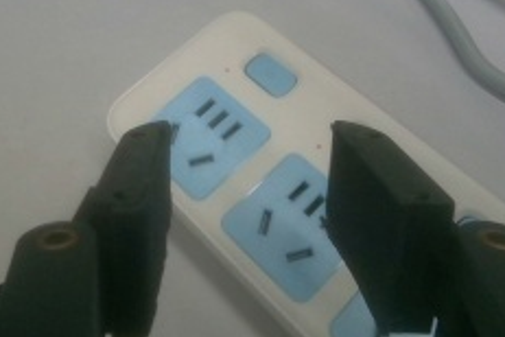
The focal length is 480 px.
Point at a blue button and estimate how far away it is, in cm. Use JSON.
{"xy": [265, 68], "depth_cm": 16.7}
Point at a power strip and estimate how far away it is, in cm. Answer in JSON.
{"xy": [250, 99], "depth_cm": 16.2}
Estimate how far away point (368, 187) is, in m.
0.08
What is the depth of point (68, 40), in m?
0.21
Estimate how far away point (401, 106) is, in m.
0.19
